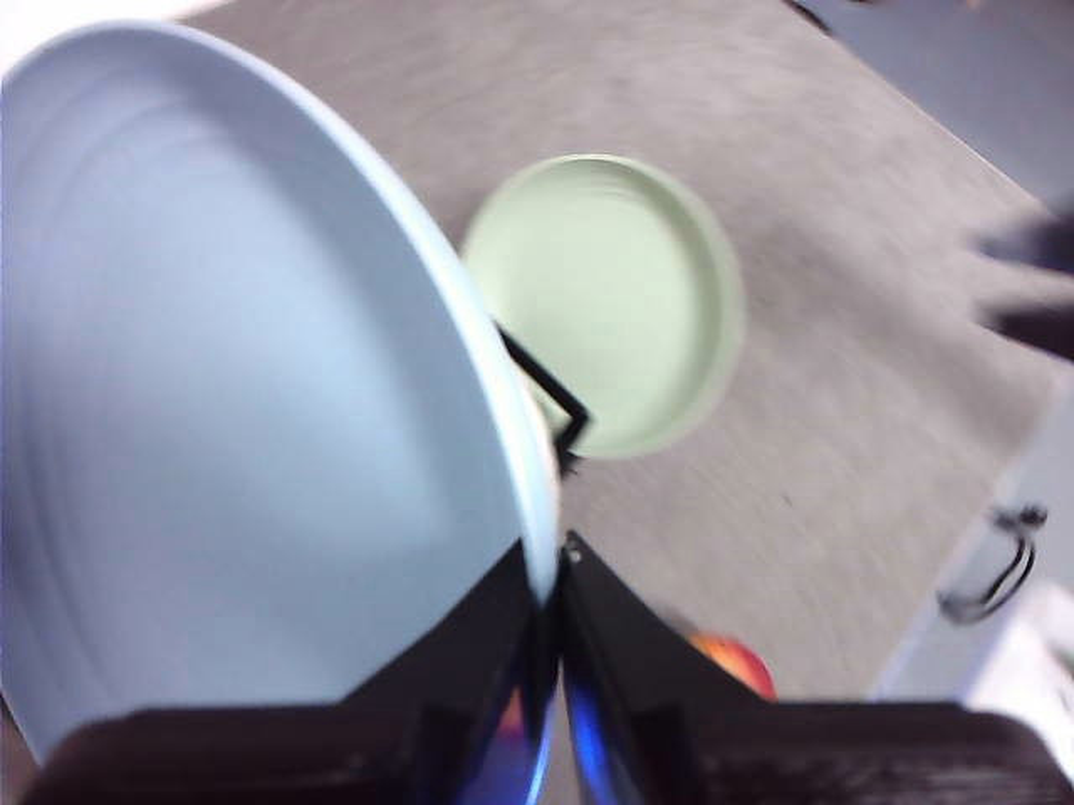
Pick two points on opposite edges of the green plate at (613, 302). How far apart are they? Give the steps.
Actual size ≈ 19.3 cm
Edge pixels: (545, 161), (692, 429)
Apparent size = √((692 − 545)² + (429 − 161)²) = 306 px
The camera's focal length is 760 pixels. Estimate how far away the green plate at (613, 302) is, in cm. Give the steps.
Distance = focal length × actual size ÷ apparent size = 760 × 19.3 ÷ 306 = 47.9 cm
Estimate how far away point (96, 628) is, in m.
0.201
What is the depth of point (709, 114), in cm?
78.1
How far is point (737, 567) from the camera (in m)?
0.555
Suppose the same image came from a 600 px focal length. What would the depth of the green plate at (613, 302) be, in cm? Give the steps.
Distance = focal length × actual size ÷ apparent size = 600 × 19.3 ÷ 306 = 37.8 cm
